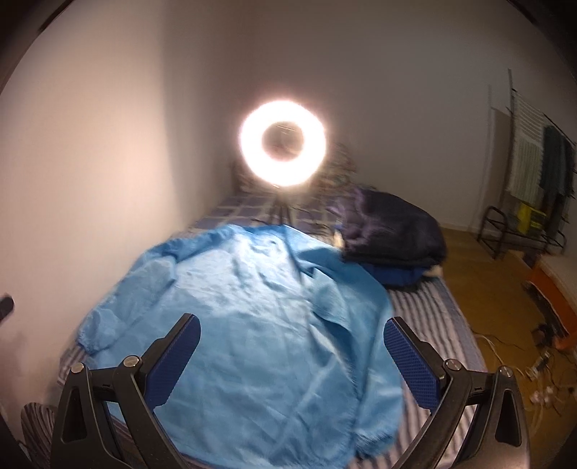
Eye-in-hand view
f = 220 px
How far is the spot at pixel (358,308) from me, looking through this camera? Roughly 0.467 m from the viewpoint.
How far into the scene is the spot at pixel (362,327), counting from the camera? It's 0.426 m away.
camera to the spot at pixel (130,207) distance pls The spot at pixel (130,207) sits about 0.599 m away.
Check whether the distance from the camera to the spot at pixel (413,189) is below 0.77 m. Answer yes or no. No
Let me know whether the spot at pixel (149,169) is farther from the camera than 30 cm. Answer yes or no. Yes
